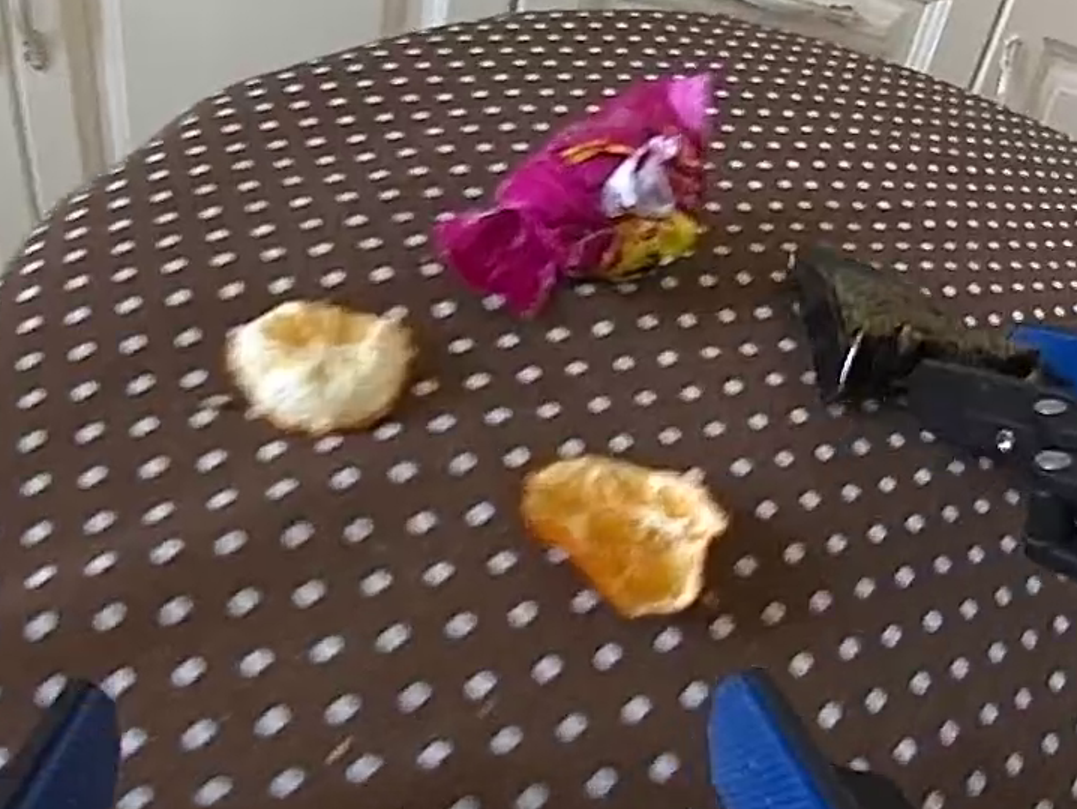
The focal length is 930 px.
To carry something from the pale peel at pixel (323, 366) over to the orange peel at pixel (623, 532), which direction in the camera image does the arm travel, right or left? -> right
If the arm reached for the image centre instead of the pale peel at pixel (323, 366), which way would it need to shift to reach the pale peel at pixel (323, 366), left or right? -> left
